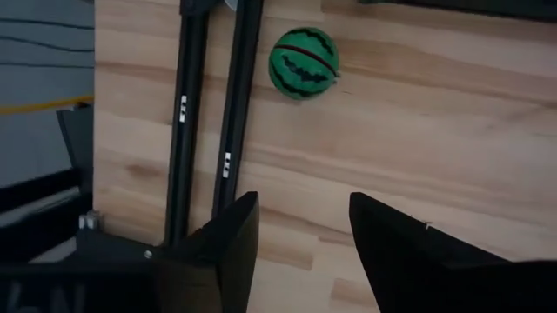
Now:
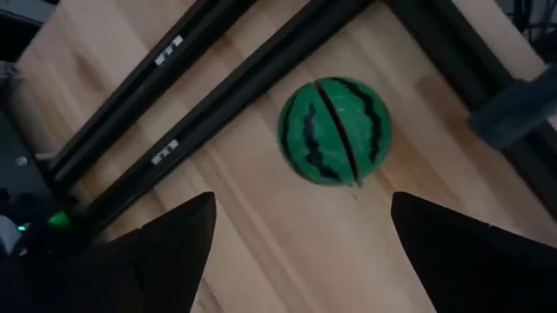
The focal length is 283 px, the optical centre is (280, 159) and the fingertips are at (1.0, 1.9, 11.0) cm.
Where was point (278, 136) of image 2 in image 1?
[280, 89]
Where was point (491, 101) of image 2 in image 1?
out of view
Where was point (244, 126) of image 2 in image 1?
[257, 112]
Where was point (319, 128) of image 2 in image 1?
[296, 61]
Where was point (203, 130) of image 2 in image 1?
[237, 136]
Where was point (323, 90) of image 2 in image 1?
[282, 45]
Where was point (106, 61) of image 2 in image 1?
[149, 155]
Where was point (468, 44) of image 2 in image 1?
out of view
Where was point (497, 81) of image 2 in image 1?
out of view
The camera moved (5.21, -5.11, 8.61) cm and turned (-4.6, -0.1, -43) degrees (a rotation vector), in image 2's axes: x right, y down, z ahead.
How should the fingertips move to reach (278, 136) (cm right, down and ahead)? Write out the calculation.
Match in image 1: (280, 89)
Lens distortion: small
With the camera's turn undone = (280, 89) rotated by (4.6, 0.1, 43) degrees = (337, 86)
Parallax in x = 337 − 278 = 59 px
Pixels from centre = 337 − 280 = 57 px
Depth = (focal length × move right − pixels from centre × move ahead) ÷ parallax = (283 × 5.21 − 57 × 8.61) ÷ 59 = (1474.43 − 490.77) ÷ 59 = 983.66 ÷ 59 = 16.7 cm
Right of the camera = (x − centre x) × depth ÷ focal length = (278 − 280) × 16.7 ÷ 283 = -0.1 cm
Down from the camera = (y − centre y) × depth ÷ focal length = (136 − 159) × 16.7 ÷ 283 = -1.4 cm
Offset = (right, down, depth) − fingertips = (-0.1, -1.4, 16.7) − (1.0, 1.9, 11.0) = (-1.1, -3.3, 5.7) cm
Would closing now pinch that exact spot? no
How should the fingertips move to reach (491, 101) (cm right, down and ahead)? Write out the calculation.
Match in image 1: out of view, so can't triangulate
Depth ≈ 14.1 cm
Right of the camera ≈ 10.7 cm
Down from the camera ≈ -2.9 cm
Offset = (right, down, depth) − fingertips = (10.7, -2.9, 14.1) − (1.0, 1.9, 11.0) = (9.7, -4.8, 3.1) cm
Would closing now pinch that exact spot? no
